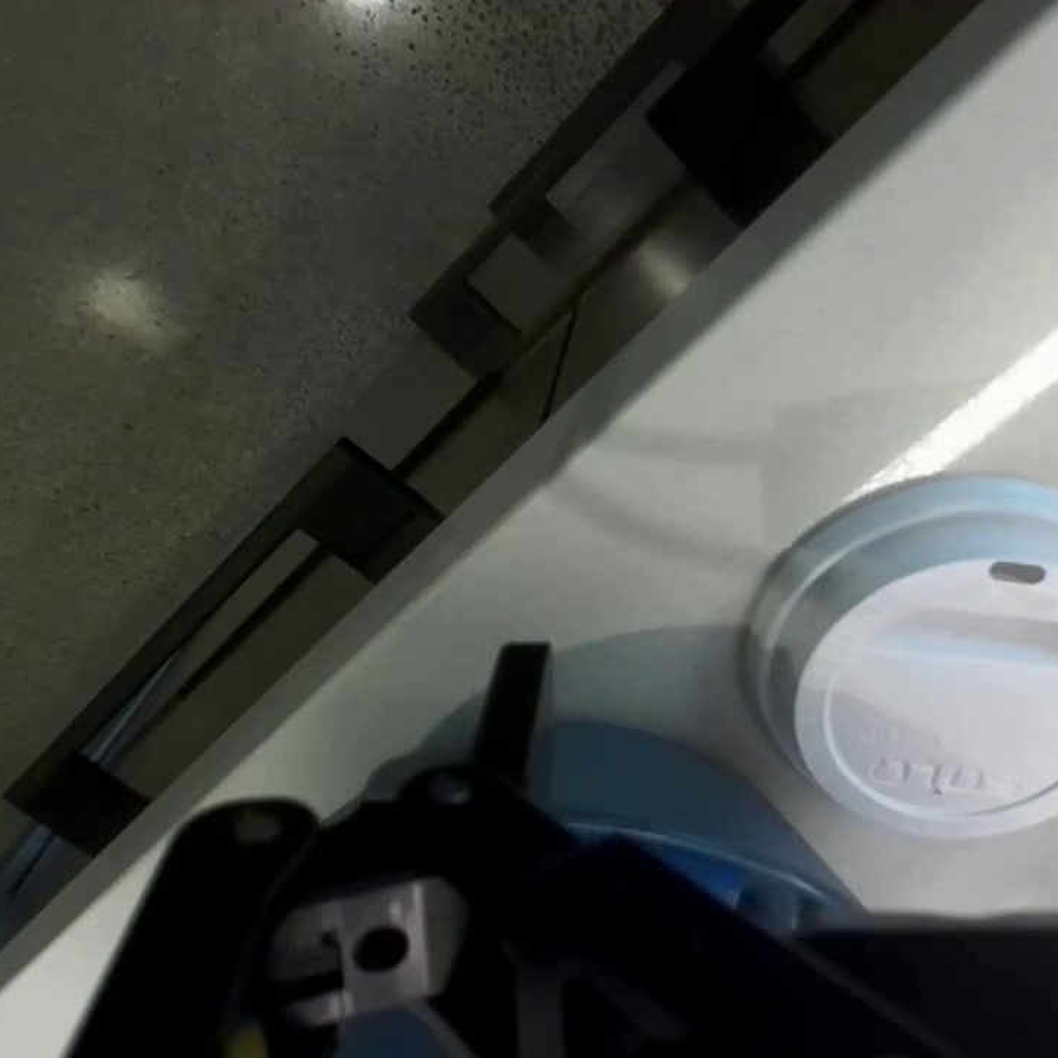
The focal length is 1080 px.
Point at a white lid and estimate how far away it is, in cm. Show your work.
Pixel: (964, 676)
Edge pixels: (884, 824), (1009, 480)
Size in pixels = √((1009 − 884)² + (824 − 480)²) = 366 px
Actual size ≈ 8.2 cm
Distance from the camera = focal length × actual size / size in pixels = 1080 × 8.2 / 366 = 24.2 cm
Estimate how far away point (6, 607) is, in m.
1.300
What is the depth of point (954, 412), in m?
0.221
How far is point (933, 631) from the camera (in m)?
0.226
